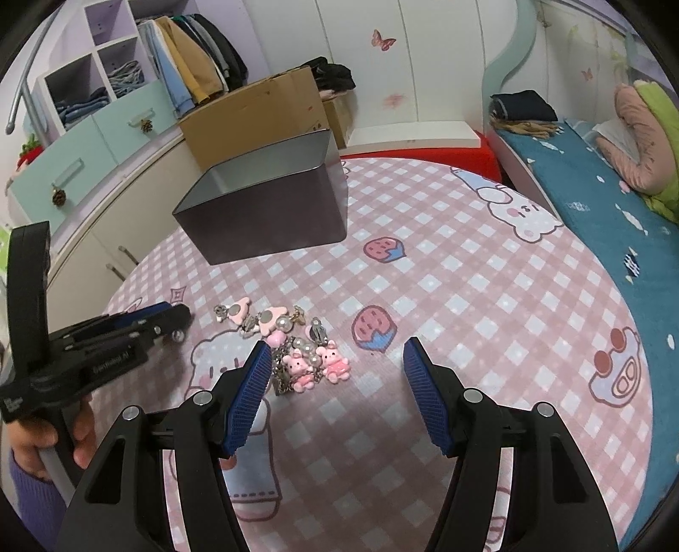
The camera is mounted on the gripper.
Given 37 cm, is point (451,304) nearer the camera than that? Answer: Yes
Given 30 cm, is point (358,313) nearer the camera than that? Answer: Yes
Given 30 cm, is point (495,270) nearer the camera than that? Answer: Yes
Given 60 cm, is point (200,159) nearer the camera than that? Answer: No
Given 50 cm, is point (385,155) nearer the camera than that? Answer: No
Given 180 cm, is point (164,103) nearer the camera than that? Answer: Yes
